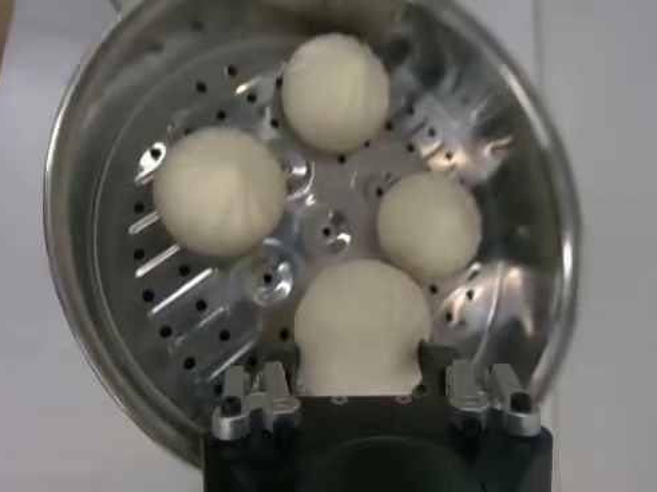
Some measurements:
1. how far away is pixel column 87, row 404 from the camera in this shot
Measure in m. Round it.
around 0.37 m
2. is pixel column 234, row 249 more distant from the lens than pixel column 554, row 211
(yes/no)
no
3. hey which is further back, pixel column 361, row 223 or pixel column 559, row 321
pixel column 361, row 223
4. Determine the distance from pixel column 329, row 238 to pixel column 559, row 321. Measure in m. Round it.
around 0.15 m
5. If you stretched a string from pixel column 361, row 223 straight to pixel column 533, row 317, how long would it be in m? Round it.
around 0.13 m
